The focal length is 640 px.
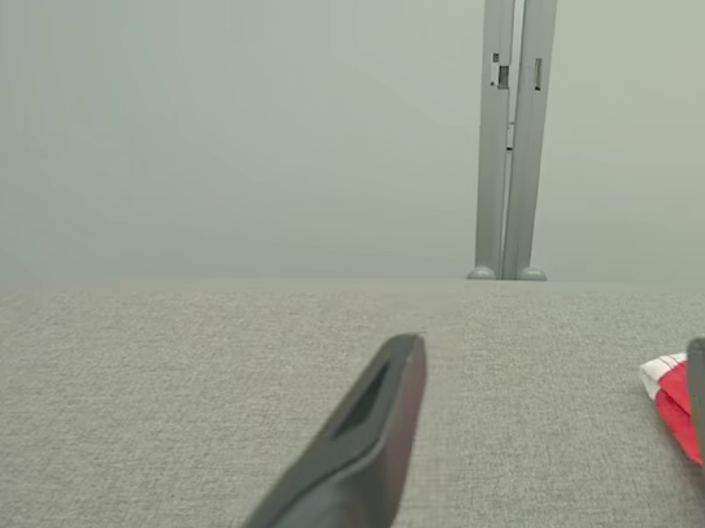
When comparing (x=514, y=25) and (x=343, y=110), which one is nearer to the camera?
(x=514, y=25)

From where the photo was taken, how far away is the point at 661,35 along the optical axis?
69.1cm

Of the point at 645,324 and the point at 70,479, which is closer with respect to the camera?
the point at 70,479

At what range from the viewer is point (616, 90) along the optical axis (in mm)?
721

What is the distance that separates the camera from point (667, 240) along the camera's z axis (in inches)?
30.95

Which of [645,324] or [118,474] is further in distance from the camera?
[645,324]

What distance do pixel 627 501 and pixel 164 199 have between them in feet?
2.276

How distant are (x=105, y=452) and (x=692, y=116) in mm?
711

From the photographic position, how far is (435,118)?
29.99 inches

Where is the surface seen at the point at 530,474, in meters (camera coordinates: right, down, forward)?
(0.080, 0.098, 0.279)

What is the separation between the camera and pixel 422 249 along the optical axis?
0.830 metres

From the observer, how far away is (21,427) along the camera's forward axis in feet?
1.157

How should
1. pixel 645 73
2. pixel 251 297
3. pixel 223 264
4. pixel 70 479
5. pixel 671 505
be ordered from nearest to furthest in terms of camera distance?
pixel 671 505
pixel 70 479
pixel 251 297
pixel 645 73
pixel 223 264

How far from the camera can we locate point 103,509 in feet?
0.959

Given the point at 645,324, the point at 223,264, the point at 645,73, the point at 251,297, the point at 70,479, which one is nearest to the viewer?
the point at 70,479

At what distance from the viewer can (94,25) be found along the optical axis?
2.512ft

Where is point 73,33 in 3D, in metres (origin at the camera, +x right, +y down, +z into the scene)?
(-0.278, -0.237, 0.770)

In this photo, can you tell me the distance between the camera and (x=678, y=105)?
71.8 centimetres

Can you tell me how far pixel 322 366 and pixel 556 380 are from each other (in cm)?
13.4

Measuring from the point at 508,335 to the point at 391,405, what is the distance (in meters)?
0.323

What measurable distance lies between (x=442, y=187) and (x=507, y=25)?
0.201 m

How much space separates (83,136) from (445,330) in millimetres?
562

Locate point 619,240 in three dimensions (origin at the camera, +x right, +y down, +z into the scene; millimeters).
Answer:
(350, -36, 795)
